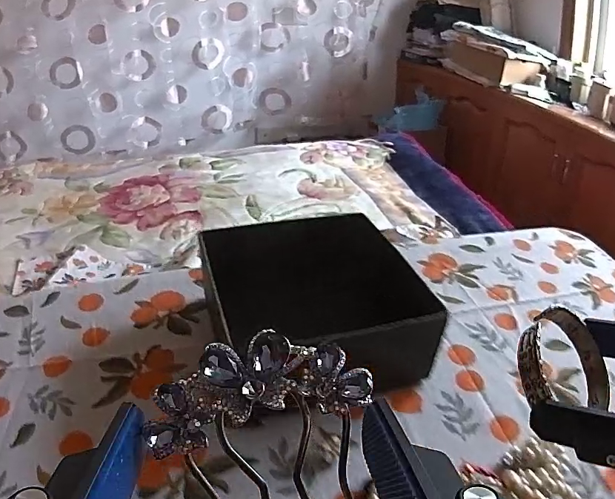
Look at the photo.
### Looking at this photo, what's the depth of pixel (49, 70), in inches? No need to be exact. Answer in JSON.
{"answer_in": 65}

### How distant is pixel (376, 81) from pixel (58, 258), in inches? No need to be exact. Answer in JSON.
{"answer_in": 72}

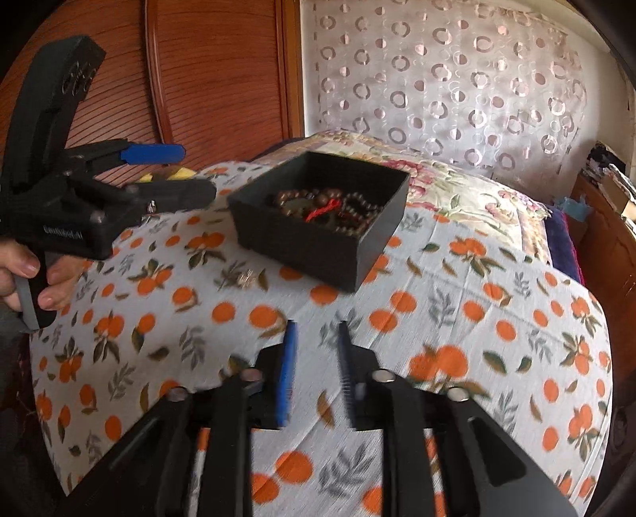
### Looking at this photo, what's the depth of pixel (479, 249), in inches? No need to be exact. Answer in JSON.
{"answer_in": 9}

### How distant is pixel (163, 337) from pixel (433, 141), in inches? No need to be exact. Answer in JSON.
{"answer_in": 82}

